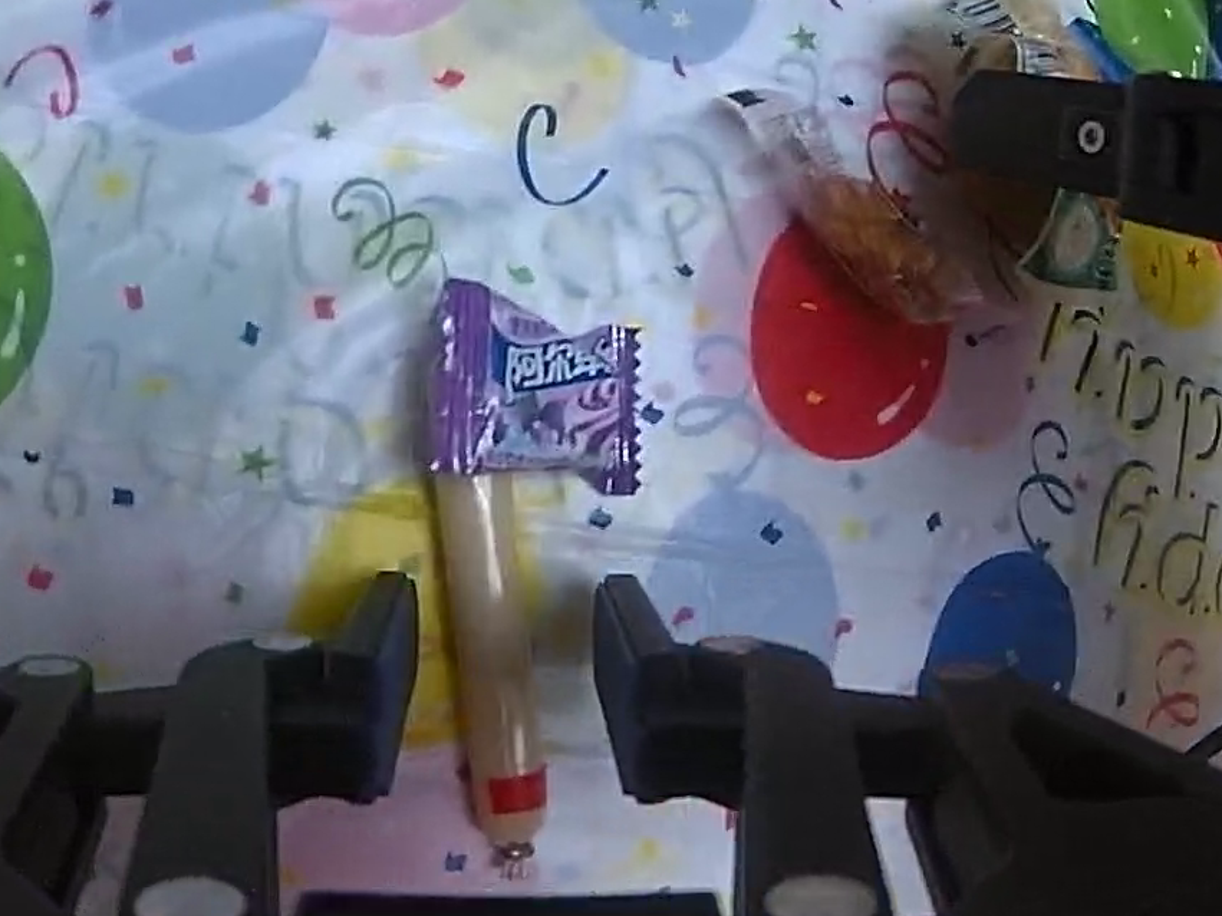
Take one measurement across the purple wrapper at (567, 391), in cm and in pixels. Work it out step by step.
Actual span ≈ 3.4 cm
Edges: (433, 373), (640, 401)
Apparent span = √((640 − 433)² + (401 − 373)²) = 209 px
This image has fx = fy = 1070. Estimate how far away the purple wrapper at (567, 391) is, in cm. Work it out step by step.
Distance from the camera = focal length × actual span / apparent span = 1070 × 3.4 / 209 = 17.4 cm
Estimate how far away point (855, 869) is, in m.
0.06
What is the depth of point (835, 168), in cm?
18.7
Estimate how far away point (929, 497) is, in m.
0.20
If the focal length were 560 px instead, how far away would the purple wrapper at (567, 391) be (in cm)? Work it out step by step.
Distance from the camera = focal length × actual span / apparent span = 560 × 3.4 / 209 = 9.1 cm
